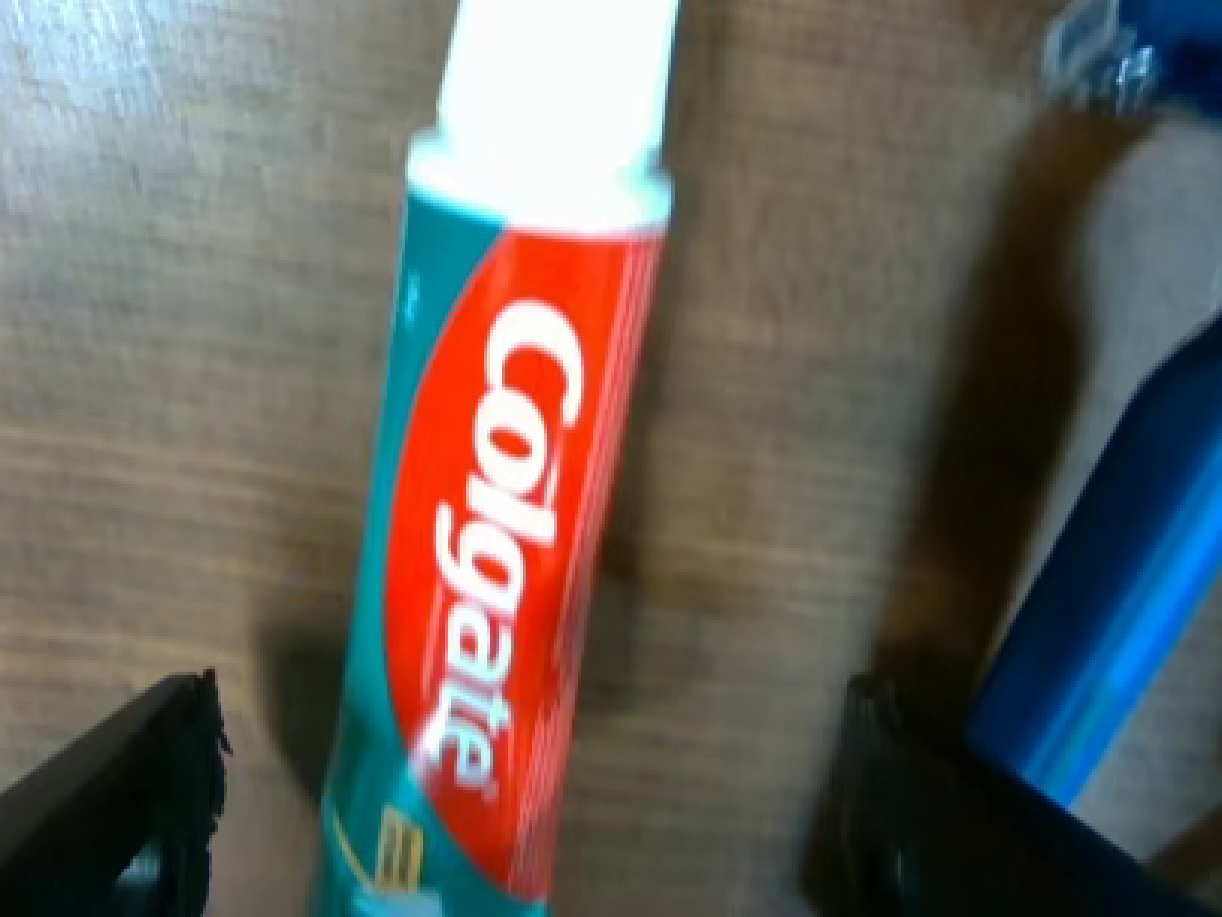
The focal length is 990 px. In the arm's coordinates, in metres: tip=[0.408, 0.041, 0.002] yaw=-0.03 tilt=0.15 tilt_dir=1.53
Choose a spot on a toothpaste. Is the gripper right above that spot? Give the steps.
Toothpaste: pixel (518, 482)
Going straight down, the gripper lands at: (527, 721)
Error right in the image ≈ -0.001 m
Error up in the image ≈ 0.029 m
Image right, in the arm's axes = (cos(yaw), sin(yaw)) = (cos(-0.03), sin(-0.03)) = (1.000, -0.030)
Image up, in the arm's axes = (-sin(yaw), cos(yaw)) = (0.030, 1.000)
Move = error right * image right + error up * image up = -0.001 * (1.000, -0.030) + 0.029 * (0.030, 1.000) = (0.000, 0.029) m
Goal = tip + move = (0.408, 0.041) + (0.000, 0.029) = (0.408, 0.070) m
Distance to move = sqrt(0.000^2 + 0.029^2) = 0.029 m
Lined up (within 0.02 m)? 0.029 >= 0.02, so no
